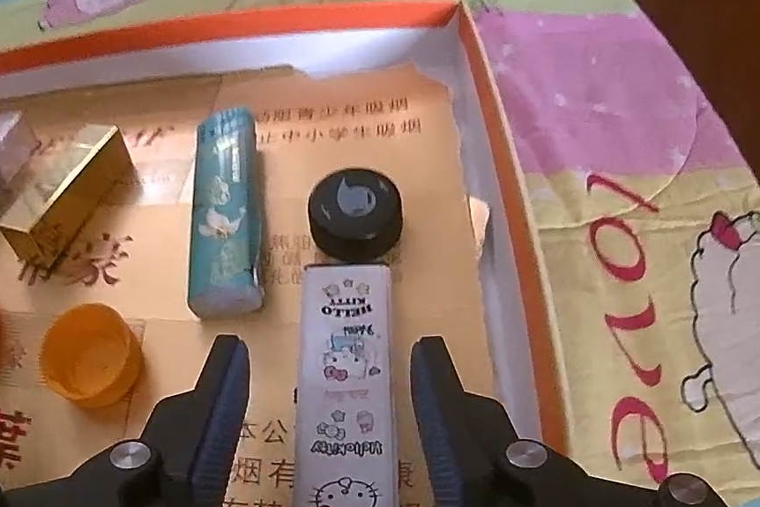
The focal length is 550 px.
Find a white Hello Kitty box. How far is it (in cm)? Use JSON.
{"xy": [346, 447], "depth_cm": 12.0}
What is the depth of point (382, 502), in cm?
11.1
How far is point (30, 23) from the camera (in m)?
0.343
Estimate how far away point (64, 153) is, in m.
0.190
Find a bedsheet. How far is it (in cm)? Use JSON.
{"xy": [698, 352], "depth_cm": 13.8}
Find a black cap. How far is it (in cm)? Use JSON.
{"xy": [355, 205], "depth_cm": 16.6}
